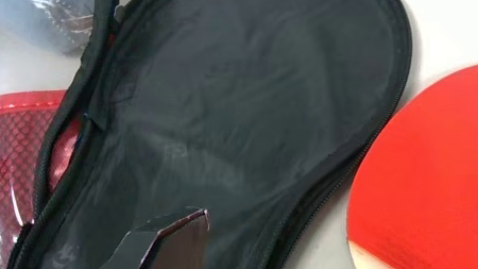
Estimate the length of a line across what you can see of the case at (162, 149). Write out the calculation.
Actual size ≈ 16.0 cm
Edge pixels: (49, 128), (340, 184)
Apparent size = sqrt((340 - 49)^2 + (184 - 128)^2) = 296 px
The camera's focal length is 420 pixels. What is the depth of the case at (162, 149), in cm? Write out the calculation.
Distance from the camera = focal length * actual size / apparent size = 420 * 16.0 / 296 = 22.7 cm
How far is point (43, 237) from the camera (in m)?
0.207
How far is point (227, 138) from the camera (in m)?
0.226
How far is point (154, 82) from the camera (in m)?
0.248
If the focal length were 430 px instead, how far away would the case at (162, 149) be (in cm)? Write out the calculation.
Distance from the camera = focal length * actual size / apparent size = 430 * 16.0 / 296 = 23.2 cm
